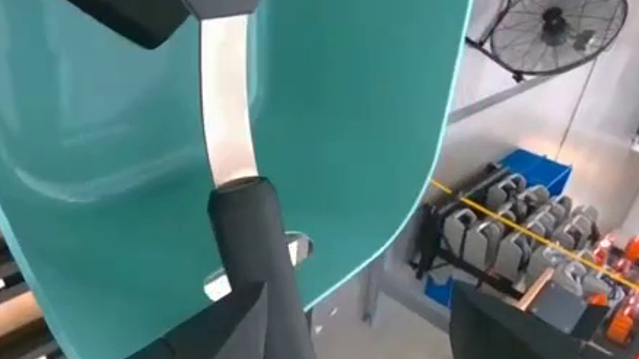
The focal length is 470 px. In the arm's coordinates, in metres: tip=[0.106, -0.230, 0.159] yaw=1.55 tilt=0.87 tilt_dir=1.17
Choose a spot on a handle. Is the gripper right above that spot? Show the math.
Handle: at (245, 218)
Going straight down, the gripper lands at: (49, 98)
Gap right in the image ≈ 0.018 m
Gap up in the image ≈ -0.020 m
Image right, in the arm's axes = (cos(yaw), sin(yaw)) = (cos(1.55), sin(1.55)) = (0.021, 1.000)
Image up, in the arm's axes = (-sin(yaw), cos(yaw)) = (-1.000, 0.021)
Move = gap right * image right + gap up * image up = 0.018 * (0.021, 1.000) + (-0.020) * (-1.000, 0.021) = (0.020, 0.018) m
Goal = tip + move = (0.106, -0.230) + (0.020, 0.018) = (0.126, -0.212) m
Distance to move = sqrt(0.020^2 + 0.018^2) = 0.027 m
Lined up (within 0.02 m)? 0.027 >= 0.02, so no
